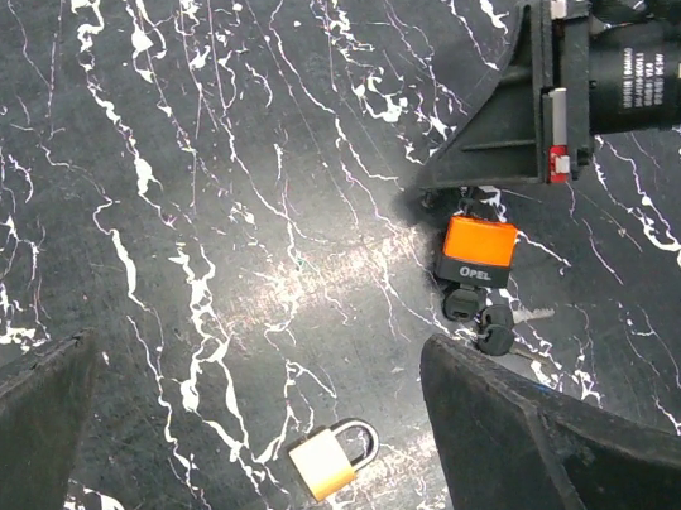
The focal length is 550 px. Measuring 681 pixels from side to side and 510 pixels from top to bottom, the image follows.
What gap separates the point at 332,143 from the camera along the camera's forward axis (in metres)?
0.413

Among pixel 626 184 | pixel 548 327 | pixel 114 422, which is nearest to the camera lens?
pixel 114 422

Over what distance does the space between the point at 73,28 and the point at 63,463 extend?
0.392 metres

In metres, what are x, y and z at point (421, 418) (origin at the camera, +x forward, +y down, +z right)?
(0.375, 0.111, 0.054)

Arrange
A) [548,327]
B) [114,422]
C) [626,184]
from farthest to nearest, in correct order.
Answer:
[626,184]
[548,327]
[114,422]

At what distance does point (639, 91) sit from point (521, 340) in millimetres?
174

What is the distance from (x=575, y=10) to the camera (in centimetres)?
29.3

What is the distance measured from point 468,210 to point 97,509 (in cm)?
32.9

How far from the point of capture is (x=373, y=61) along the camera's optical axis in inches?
17.08

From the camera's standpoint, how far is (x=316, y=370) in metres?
0.372

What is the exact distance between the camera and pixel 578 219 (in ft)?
1.398

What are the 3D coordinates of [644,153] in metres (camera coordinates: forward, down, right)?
(0.447, -0.076, 0.227)

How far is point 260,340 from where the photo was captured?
37.1 centimetres

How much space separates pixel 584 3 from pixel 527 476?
270 mm

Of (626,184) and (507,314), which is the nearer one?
(507,314)

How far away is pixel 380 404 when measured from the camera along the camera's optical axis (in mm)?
373

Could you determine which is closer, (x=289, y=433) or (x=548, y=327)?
(x=289, y=433)

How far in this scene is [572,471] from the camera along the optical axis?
8.1 centimetres

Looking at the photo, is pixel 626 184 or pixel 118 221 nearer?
pixel 118 221

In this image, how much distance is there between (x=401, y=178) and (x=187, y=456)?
24.7 centimetres

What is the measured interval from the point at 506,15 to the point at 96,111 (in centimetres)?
32.8

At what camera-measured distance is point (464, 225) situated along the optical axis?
37.9 cm

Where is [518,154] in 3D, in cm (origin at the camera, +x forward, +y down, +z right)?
(34.2, -5.9, 10.4)
